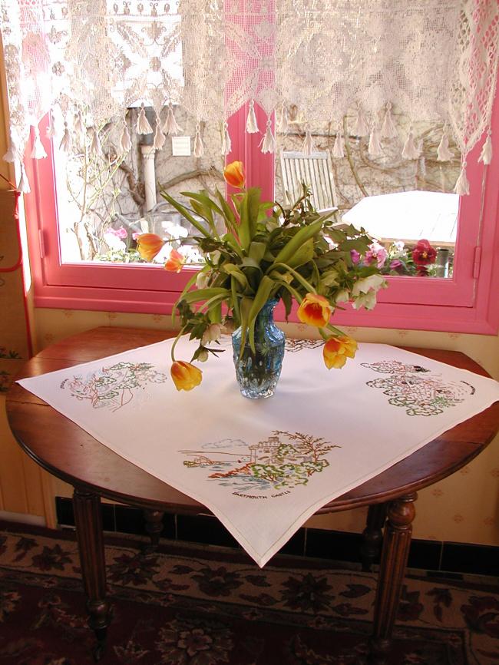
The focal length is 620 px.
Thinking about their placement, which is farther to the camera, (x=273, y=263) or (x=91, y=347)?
(x=91, y=347)

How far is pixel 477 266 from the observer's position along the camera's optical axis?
171cm

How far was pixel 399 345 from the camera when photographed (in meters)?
1.81

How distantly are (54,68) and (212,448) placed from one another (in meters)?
1.08

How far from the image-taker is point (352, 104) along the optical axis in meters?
1.56

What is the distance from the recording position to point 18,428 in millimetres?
1255

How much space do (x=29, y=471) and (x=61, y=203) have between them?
0.90 meters

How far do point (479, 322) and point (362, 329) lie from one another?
32 centimetres

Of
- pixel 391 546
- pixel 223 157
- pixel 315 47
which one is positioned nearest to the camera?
pixel 391 546

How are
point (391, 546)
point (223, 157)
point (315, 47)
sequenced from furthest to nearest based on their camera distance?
point (223, 157), point (315, 47), point (391, 546)

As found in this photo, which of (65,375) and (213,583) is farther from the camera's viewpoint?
(213,583)

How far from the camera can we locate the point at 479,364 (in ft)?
5.66

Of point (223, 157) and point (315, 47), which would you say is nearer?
point (315, 47)

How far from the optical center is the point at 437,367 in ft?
5.19

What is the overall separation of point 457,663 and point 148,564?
942 mm

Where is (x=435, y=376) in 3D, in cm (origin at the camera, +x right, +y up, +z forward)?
(45, -11, 152)

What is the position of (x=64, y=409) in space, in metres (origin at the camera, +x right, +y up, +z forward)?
(-0.40, -0.17, 1.34)

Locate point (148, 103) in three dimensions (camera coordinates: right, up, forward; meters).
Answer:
(-0.26, 0.59, 1.61)

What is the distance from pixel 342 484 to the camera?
1.06 metres

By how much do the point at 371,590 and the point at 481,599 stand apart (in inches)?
12.5

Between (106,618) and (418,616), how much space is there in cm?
87

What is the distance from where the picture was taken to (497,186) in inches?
64.8

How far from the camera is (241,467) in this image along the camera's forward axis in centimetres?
112
